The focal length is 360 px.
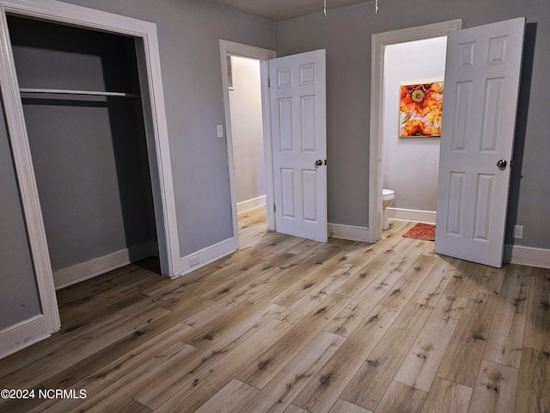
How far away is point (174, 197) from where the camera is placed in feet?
10.5

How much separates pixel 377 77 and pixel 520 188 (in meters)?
1.65

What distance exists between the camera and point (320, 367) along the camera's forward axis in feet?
6.55

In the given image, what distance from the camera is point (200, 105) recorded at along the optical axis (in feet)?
11.0

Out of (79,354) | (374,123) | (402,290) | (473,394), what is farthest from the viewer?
(374,123)

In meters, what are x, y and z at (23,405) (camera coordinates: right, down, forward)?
(-1.26, 1.00, 1.82)

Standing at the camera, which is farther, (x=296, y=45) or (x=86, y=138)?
(x=296, y=45)

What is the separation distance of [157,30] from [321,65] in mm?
1608

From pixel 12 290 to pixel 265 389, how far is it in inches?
66.7

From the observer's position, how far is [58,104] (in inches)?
119

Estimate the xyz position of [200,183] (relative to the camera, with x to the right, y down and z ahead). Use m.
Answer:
(-0.70, -0.22, 3.43)

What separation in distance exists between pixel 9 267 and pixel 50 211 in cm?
91

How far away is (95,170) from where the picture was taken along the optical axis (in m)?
3.34

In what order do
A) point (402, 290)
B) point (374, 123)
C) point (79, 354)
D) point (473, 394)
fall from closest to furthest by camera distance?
point (473, 394), point (79, 354), point (402, 290), point (374, 123)

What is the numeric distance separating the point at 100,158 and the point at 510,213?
3760mm

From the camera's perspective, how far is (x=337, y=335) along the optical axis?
228cm

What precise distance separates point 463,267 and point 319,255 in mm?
1310

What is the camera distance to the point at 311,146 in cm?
391

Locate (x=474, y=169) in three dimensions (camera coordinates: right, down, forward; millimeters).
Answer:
(1743, -326, 3158)

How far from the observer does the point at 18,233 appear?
2.26m

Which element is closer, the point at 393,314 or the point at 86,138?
the point at 393,314

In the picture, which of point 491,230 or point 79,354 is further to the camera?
point 491,230

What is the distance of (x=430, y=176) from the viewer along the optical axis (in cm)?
455
